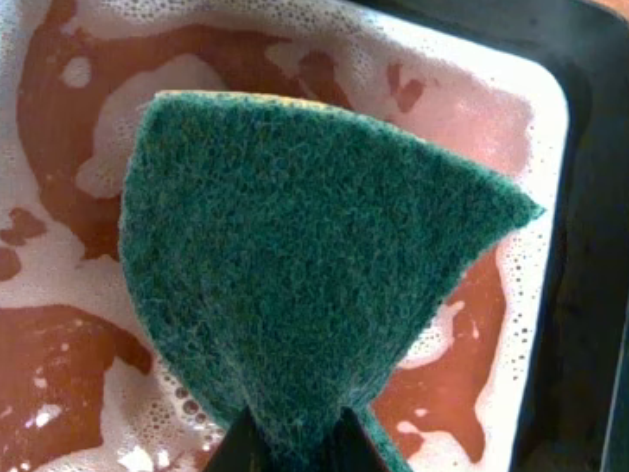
Depth-wise, how much farther is the spot at pixel x=595, y=76 than the green-faced sponge located at x=292, y=274?
83 mm

Depth-wise, how much farther is the spot at pixel x=565, y=213 than the spot at pixel x=254, y=398?
96 mm

Depth-wise, how much farther is the spot at pixel x=576, y=185 than the spot at pixel x=265, y=116?
91 mm

Give me the depth of the spot at pixel x=31, y=358.
141 mm

In three-dimensional space, how far apart are the green-faced sponge located at x=292, y=274 and the spot at pixel x=595, y=76?
134 mm

I need to know if the spot at pixel x=171, y=389 is closer than 230 mm to the camera. (Y/N)
Y

